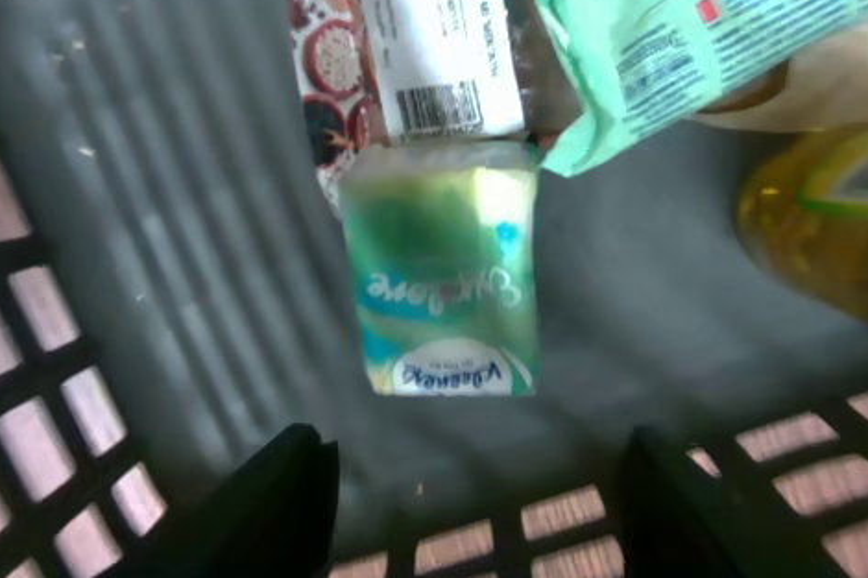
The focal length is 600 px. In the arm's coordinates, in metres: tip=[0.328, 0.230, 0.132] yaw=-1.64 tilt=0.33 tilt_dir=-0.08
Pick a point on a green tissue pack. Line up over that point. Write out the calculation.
Green tissue pack: at (442, 274)
Where the gripper would land: (452, 336)
Error right in the image ≈ -0.003 m
Error up in the image ≈ 0.019 m
Image right, in the arm's axes = (cos(yaw), sin(yaw)) = (cos(-1.64), sin(-1.64)) = (-0.069, -0.998)
Image up, in the arm's axes = (-sin(yaw), cos(yaw)) = (0.998, -0.069)
Move = error right × image right + error up × image up = -0.003 × (-0.069, -0.998) + 0.019 × (0.998, -0.069) = (0.019, 0.002) m
Target = tip + move = (0.328, 0.230) + (0.019, 0.002) = (0.347, 0.232) m
Length of the move = √(0.019² + 0.002²) = 0.019 m
Already lined up (within 0.02 m)? 0.019 < 0.02, so yes
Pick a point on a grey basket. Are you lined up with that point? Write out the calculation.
Grey basket: at (85, 191)
Where the gripper would land: (452, 336)
Error right in the image ≈ -0.123 m
Error up in the image ≈ 0.038 m
Image right, in the arm's axes = (cos(yaw), sin(yaw)) = (cos(-1.64), sin(-1.64)) = (-0.069, -0.998)
Image up, in the arm's axes = (-sin(yaw), cos(yaw)) = (0.998, -0.069)
Move = error right × image right + error up × image up = -0.123 × (-0.069, -0.998) + 0.038 × (0.998, -0.069) = (0.046, 0.120) m
Target = tip + move = (0.328, 0.230) + (0.046, 0.120) = (0.374, 0.350) m
Length of the move = √(0.046² + 0.120²) = 0.129 m
Lined up (within 0.02 m)? 0.129 ≥ 0.02, so no
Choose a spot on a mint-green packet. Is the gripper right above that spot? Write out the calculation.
Mint-green packet: at (699, 15)
Where the gripper would land: (452, 336)
Error right in the image ≈ 0.056 m
Error up in the image ≈ 0.081 m
Image right, in the arm's axes = (cos(yaw), sin(yaw)) = (cos(-1.64), sin(-1.64)) = (-0.069, -0.998)
Image up, in the arm's axes = (-sin(yaw), cos(yaw)) = (0.998, -0.069)
Move = error right × image right + error up × image up = 0.056 × (-0.069, -0.998) + 0.081 × (0.998, -0.069) = (0.077, -0.061) m
Target = tip + move = (0.328, 0.230) + (0.077, -0.061) = (0.405, 0.169) m
Length of the move = √(0.077² + (-0.061)²) = 0.098 m
Lined up (within 0.02 m)? 0.098 ≥ 0.02, so no
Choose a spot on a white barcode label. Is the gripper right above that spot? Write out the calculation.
White barcode label: at (442, 50)
Where the gripper would land: (452, 336)
Error right in the image ≈ -0.004 m
Error up in the image ≈ 0.076 m
Image right, in the arm's axes = (cos(yaw), sin(yaw)) = (cos(-1.64), sin(-1.64)) = (-0.069, -0.998)
Image up, in the arm's axes = (-sin(yaw), cos(yaw)) = (0.998, -0.069)
Move = error right × image right + error up × image up = -0.004 × (-0.069, -0.998) + 0.076 × (0.998, -0.069) = (0.076, -0.001) m
Target = tip + move = (0.328, 0.230) + (0.076, -0.001) = (0.404, 0.229) m
Length of the move = √(0.076² + (-0.001)²) = 0.076 m
Lined up (within 0.02 m)? 0.076 ≥ 0.02, so no
